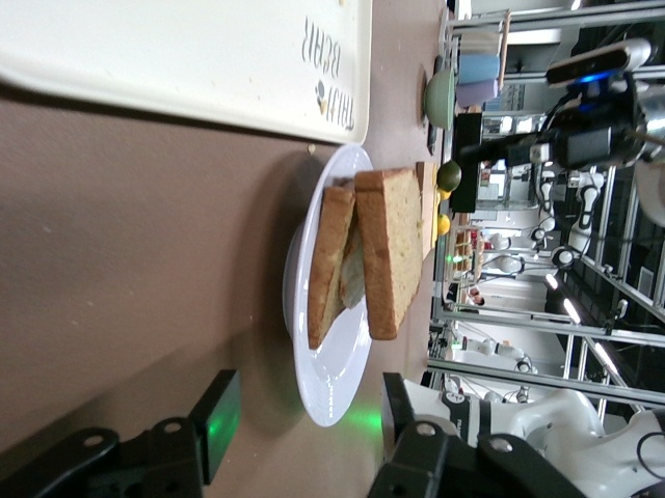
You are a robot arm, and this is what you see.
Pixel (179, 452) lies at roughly 10.0 cm from the camera.
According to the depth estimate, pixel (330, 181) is 26.5 cm from the camera.
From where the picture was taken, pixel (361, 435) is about 55.0 cm away.
